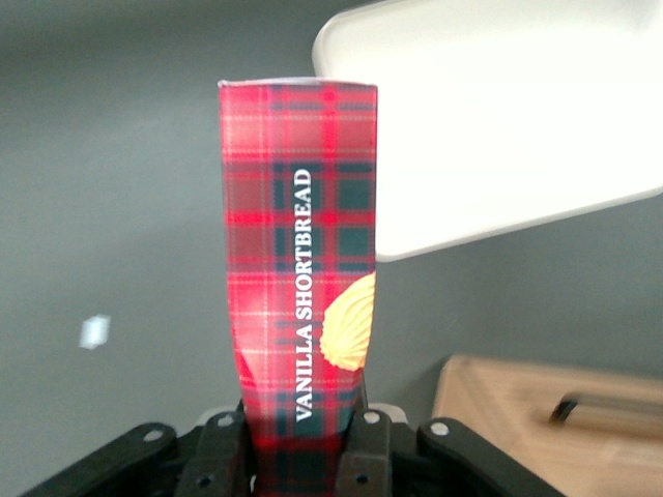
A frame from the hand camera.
Roughly how far is the red cookie box located at (298, 260) from point (473, 319) in the actual scene? Measure in cm. Roughly is fine. Tell me briefly. -> 45 cm
What distance is the red cookie box located at (298, 260) from the camera at? Measure in cm. Roughly is fine. Tell me briefly. -> 10 cm.
Measure how far point (401, 254) and the small white scrap located at (94, 331) are from each other. Measure in cm. Roughly is fine. Tell me briefly. -> About 39 cm.
